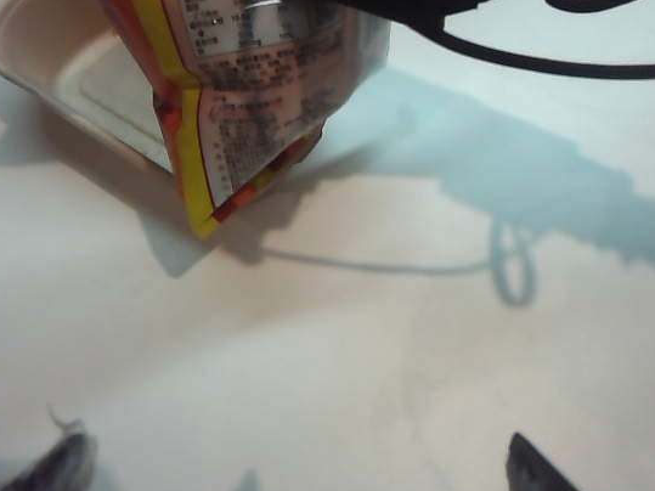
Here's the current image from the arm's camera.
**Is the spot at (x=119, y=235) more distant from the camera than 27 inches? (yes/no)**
no

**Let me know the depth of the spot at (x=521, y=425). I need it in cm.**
27.7 centimeters

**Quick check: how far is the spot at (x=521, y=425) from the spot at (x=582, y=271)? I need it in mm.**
94 millimeters

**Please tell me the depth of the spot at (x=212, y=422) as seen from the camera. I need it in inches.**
10.9 inches

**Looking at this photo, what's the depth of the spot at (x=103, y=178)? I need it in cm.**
32.5 centimeters

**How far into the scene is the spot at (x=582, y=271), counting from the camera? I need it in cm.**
30.8 centimeters

